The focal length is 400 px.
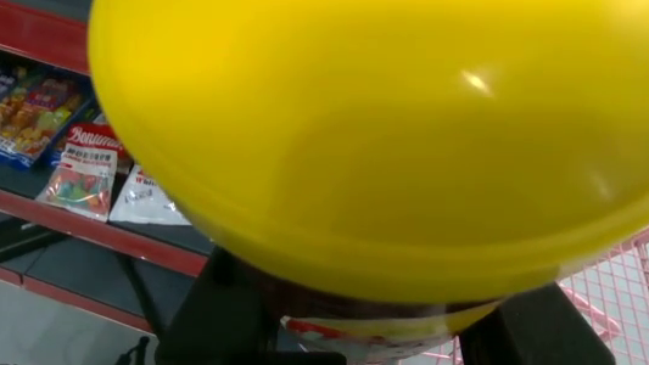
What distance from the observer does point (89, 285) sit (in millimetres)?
1007

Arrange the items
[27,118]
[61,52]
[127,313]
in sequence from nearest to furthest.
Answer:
[61,52]
[27,118]
[127,313]

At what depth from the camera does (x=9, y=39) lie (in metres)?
0.320

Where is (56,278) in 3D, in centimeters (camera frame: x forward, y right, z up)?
(101.2, -68.2, -24.3)

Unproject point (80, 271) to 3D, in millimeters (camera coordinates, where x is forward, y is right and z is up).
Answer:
(1021, -626, -230)

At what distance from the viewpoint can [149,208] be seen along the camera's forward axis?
665mm

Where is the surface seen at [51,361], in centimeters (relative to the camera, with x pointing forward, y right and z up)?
(100.3, -68.7, -45.3)

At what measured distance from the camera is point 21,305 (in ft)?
3.472

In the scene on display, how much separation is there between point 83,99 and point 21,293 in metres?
0.655

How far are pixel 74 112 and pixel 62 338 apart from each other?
2.097ft

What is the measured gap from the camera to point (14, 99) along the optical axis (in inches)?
29.52

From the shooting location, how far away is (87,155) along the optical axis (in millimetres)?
689

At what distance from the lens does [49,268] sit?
102.2 cm

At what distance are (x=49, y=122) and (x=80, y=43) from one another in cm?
52.8

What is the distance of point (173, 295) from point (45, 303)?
0.369 metres

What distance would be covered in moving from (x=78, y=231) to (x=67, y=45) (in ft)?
1.553

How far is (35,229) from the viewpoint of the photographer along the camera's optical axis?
104.4 centimetres

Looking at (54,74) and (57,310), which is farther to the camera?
(57,310)

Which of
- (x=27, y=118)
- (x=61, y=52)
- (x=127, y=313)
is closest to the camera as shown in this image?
(x=61, y=52)

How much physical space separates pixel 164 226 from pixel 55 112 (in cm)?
32.5

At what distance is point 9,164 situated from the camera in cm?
69.8
